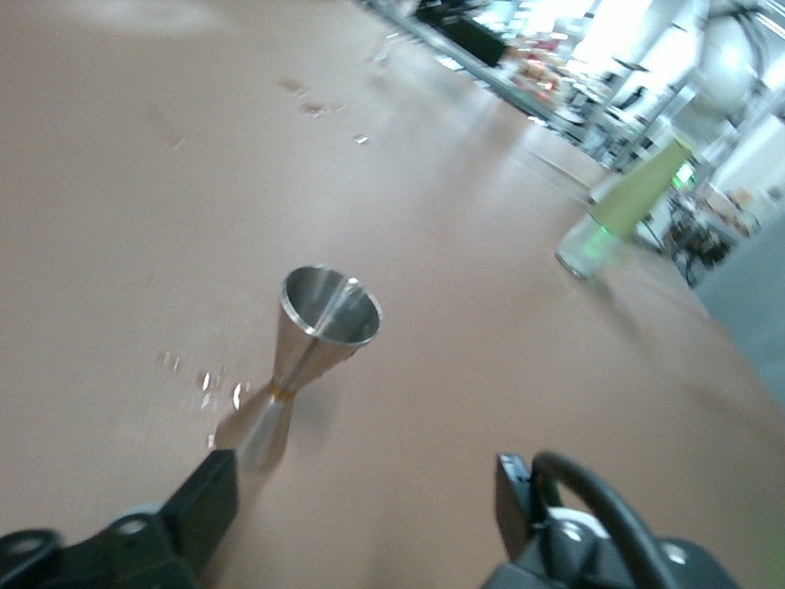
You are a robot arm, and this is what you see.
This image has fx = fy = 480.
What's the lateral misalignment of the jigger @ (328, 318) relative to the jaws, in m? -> Left by 0.023 meters.
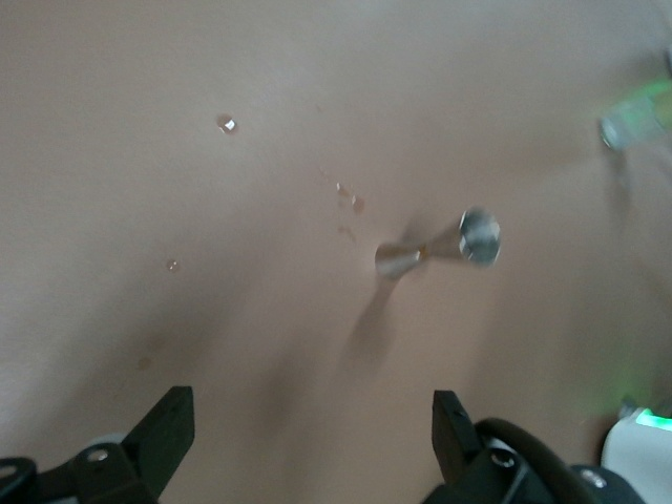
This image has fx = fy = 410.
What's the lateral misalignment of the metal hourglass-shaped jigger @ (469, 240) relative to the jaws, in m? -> Right by 0.116 meters.
